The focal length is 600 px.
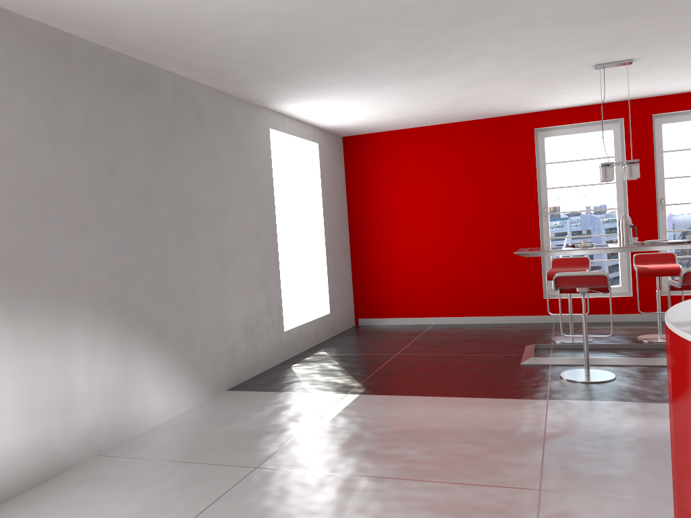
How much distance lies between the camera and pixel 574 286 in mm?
4610

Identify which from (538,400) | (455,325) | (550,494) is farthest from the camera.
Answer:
(455,325)

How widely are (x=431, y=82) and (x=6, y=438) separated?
14.2 feet

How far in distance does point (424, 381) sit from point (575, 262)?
98.0 inches

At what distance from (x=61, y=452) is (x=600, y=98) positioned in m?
6.31

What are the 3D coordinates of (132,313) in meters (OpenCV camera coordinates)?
(-1.44, 0.37, 4.06)

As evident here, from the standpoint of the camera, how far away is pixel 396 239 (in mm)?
8022

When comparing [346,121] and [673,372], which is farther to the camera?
[346,121]

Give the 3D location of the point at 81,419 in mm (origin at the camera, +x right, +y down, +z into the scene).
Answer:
(-1582, 966, 3593)

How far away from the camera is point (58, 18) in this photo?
342 centimetres

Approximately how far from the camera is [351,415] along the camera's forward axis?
4.16 meters

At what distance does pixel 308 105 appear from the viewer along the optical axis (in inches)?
241

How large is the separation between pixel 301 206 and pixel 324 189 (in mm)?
368

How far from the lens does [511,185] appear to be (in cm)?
747

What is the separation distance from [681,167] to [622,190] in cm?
67

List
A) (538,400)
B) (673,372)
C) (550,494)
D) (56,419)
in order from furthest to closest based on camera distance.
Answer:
(538,400), (56,419), (550,494), (673,372)

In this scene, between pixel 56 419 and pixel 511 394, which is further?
pixel 511 394

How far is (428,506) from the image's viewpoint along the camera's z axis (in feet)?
8.92

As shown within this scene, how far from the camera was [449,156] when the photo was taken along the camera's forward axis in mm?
7710

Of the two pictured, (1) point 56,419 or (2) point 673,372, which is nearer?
(2) point 673,372

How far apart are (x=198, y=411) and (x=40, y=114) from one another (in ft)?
7.75

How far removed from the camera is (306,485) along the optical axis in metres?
3.03

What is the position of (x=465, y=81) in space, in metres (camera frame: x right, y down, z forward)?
(1.12, -1.65, 5.57)
